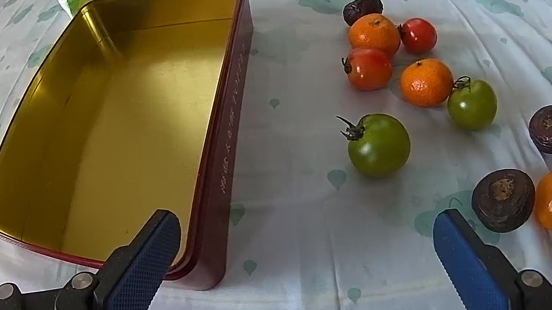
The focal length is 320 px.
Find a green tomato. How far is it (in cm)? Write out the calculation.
Location: (380, 140)
Edges: (370, 114), (386, 175)
Size in pixels = √((386 - 370)² + (175 - 114)²) = 63 px
Physical size ≈ 3.6 cm
Distance = focal length · physical size / size in pixels = 320 · 3.6 / 63 = 18.3 cm
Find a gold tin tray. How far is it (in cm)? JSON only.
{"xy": [124, 126], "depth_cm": 21.9}
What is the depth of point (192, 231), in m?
0.125
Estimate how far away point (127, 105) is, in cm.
23.2
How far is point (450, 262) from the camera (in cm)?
9.0
